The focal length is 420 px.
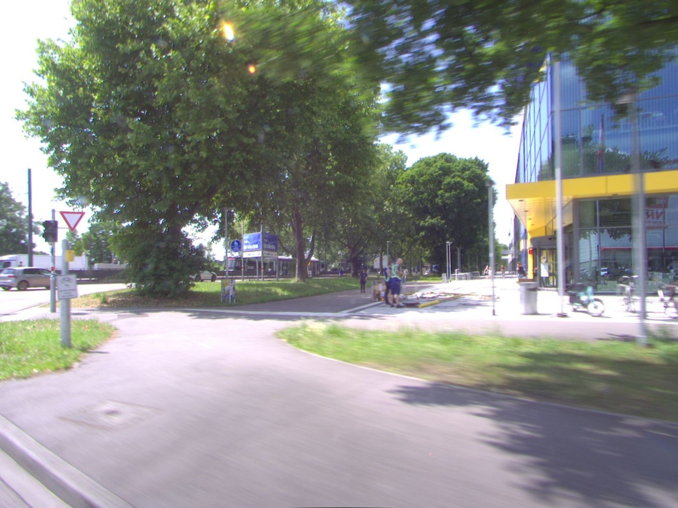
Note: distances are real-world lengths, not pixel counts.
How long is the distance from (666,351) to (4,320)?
51.8ft

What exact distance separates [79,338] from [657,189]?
2129 centimetres

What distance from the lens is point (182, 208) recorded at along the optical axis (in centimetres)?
2005

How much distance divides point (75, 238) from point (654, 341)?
3074 inches

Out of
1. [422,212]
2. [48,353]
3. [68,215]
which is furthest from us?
[422,212]

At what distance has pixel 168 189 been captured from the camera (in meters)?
17.4

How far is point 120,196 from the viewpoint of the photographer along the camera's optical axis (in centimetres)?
2000

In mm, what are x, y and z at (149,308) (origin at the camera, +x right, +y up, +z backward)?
(-7536, -2109, -16506)

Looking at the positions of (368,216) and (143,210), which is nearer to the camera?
(143,210)

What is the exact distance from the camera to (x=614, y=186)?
59.7ft

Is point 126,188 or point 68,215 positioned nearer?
point 68,215

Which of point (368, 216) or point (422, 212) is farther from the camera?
point (422, 212)

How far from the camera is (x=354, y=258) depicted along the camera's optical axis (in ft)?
215

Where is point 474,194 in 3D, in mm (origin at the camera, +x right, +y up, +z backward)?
(17796, 7538, -54533)

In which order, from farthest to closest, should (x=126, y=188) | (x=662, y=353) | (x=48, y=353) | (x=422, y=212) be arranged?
(x=422, y=212)
(x=126, y=188)
(x=662, y=353)
(x=48, y=353)

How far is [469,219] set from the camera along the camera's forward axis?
191 ft

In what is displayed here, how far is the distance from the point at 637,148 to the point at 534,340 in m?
3.93

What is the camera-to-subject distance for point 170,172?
17711 millimetres

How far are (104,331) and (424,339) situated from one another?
7.10 metres

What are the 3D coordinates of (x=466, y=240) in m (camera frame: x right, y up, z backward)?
(18.77, 1.92, -61.11)

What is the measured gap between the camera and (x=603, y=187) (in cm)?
1835

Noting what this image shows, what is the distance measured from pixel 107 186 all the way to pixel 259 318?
940 centimetres

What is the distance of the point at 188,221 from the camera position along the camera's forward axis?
18.9m
